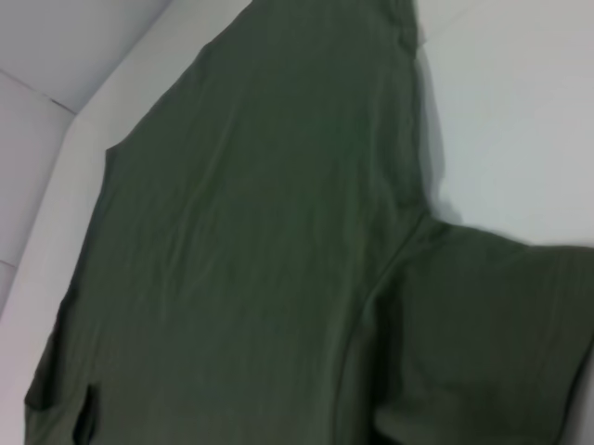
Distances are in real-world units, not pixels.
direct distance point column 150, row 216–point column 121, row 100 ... 42.8 cm
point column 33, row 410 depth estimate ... 57.7 cm
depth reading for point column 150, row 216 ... 59.5 cm
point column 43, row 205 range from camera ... 105.0 cm
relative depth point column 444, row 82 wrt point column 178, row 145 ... -29.4 cm
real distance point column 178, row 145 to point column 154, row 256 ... 14.9 cm
